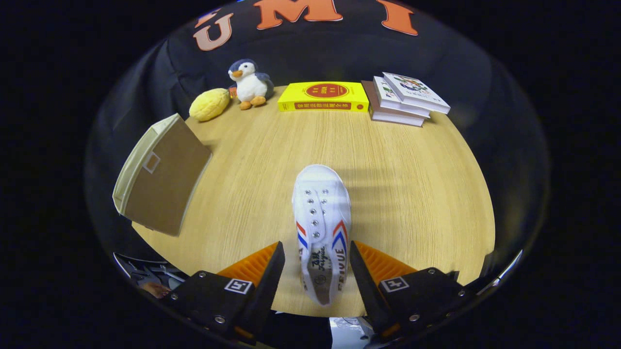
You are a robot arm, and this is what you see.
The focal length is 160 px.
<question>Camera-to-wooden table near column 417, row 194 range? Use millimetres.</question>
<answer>263</answer>
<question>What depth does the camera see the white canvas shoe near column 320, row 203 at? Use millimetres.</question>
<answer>222</answer>
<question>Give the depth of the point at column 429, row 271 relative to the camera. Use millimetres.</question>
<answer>65</answer>
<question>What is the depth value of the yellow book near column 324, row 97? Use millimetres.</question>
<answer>397</answer>
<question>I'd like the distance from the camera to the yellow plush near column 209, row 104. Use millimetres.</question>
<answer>415</answer>
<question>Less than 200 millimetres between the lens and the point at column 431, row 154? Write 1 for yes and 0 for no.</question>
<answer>0</answer>
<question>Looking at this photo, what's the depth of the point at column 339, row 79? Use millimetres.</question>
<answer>553</answer>
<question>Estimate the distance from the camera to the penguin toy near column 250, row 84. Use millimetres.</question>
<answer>405</answer>
